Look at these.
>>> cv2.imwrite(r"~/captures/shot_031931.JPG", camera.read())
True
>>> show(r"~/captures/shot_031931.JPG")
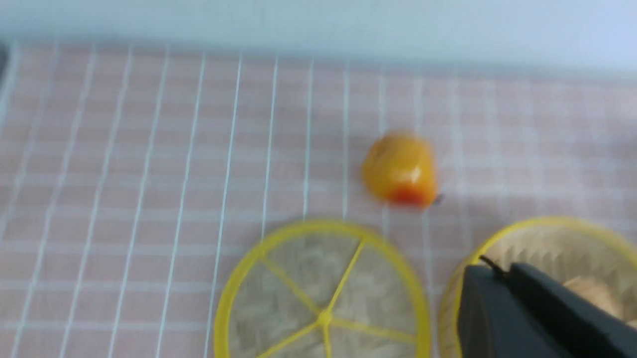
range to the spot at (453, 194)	55.5 cm
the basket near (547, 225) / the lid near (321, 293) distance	24.8 cm
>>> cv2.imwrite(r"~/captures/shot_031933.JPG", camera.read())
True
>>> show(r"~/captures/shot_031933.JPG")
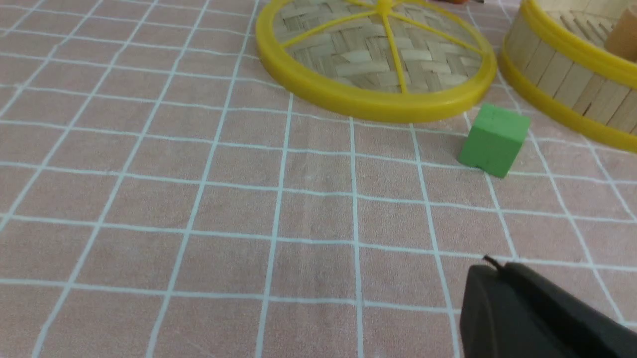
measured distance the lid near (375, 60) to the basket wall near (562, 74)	15.2 cm
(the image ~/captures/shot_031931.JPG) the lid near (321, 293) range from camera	46.7 cm
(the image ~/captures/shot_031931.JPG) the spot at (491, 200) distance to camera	55.3 cm
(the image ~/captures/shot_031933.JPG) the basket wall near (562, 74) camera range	36.8 cm
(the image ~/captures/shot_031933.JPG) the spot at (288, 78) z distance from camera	36.1 cm
